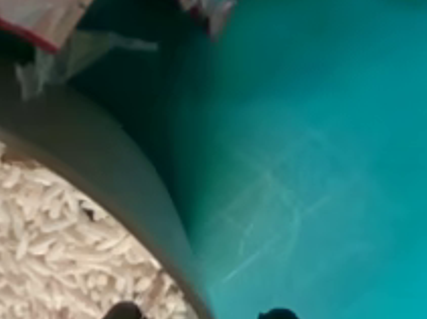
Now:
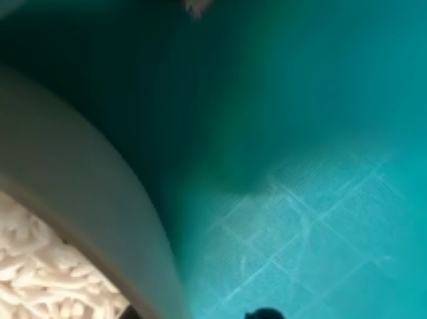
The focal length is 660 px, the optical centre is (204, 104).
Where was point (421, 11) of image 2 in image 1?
[401, 36]
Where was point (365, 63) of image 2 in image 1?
[351, 78]
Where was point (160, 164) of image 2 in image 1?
[173, 160]
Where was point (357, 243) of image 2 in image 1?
[340, 231]
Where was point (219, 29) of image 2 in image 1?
[228, 46]
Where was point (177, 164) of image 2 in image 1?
[187, 160]
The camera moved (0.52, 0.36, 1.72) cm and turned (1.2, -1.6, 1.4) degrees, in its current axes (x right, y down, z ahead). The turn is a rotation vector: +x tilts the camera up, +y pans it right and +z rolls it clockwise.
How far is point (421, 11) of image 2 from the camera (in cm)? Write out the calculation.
In image 1: (401, 36)
Lens distortion: small
Without the rotation = (401, 36) rotated by (-1.2, 1.6, -1.4) degrees = (419, 44)
Shift in y = 44 − 11 = 33 px
Pixels from centre = 44 − 104 = -60 px
Depth = (focal length × move down − pixels from centre × move ahead) ÷ shift = (660 × 0.36 − (-60) × 1.72) ÷ 33 = (237.6 − (-103.2)) ÷ 33 = 340.8 ÷ 33 = 10.3 cm
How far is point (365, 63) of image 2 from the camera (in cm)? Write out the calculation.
In image 1: (351, 78)
Lens distortion: small
Without the rotation = (351, 78) rotated by (-1.2, 1.6, -1.4) degrees = (370, 88)
Shift in y = 88 − 63 = 25 px
Pixels from centre = 88 − 104 = -16 px
Depth = (focal length × move down − pixels from centre × move ahead) ÷ shift = (660 × 0.36 − (-16) × 1.72) ÷ 25 = (237.6 − (-27.52)) ÷ 25 = 265.12 ÷ 25 = 10.6 cm
